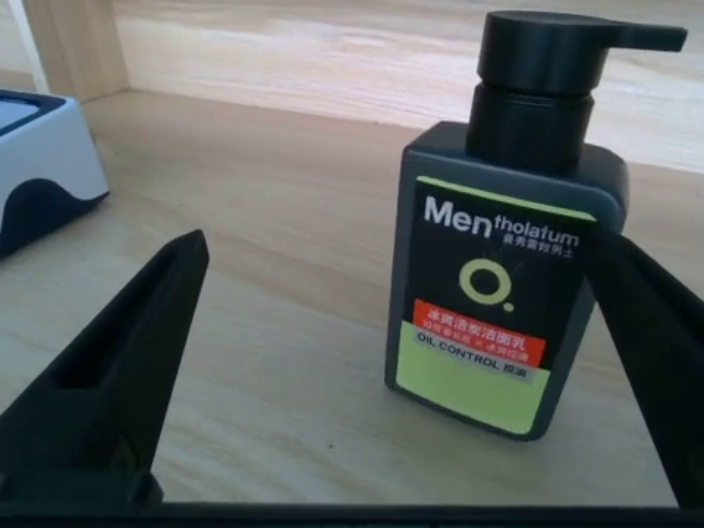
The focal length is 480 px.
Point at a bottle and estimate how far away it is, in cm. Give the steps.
Position in the image: (506, 191)
Edges: (401, 167), (588, 230)
Span in the image = sqrt((588 - 401)^2 + (230 - 167)^2) = 197 px
Physical span: about 5.5 cm
Depth = focal length * physical span / span in the image = 480 * 5.5 / 197 = 13.4 cm
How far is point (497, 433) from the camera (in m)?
0.174
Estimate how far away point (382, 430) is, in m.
0.176
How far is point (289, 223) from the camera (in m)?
0.302
